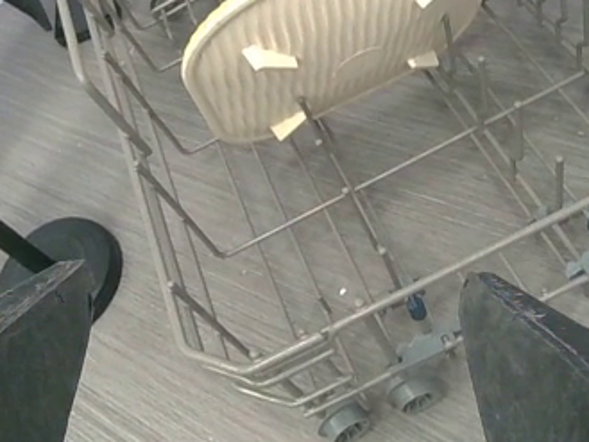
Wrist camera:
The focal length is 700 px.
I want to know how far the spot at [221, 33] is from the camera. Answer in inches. about 13.9 inches
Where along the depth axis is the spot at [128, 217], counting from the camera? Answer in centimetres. about 59.6 centimetres
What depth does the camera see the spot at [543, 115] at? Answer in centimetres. about 51.5 centimetres
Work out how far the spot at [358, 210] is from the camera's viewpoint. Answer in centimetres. about 51.6 centimetres
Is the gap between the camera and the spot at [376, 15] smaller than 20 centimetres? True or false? false
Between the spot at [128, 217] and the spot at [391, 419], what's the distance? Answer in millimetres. about 284 millimetres
